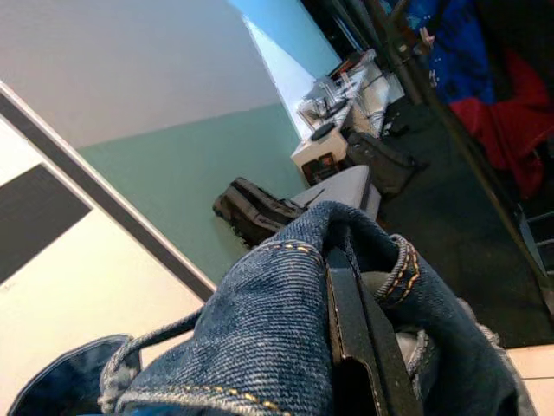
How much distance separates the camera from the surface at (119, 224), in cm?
approx. 122.5 centimetres

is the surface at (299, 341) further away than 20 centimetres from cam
no

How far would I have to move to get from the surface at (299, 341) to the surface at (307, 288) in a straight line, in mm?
approx. 14 millimetres

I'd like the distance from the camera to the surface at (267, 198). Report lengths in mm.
approx. 1562 millimetres

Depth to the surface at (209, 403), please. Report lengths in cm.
approx. 6.4 centimetres

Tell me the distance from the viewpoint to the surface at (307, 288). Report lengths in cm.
approx. 8.0 centimetres

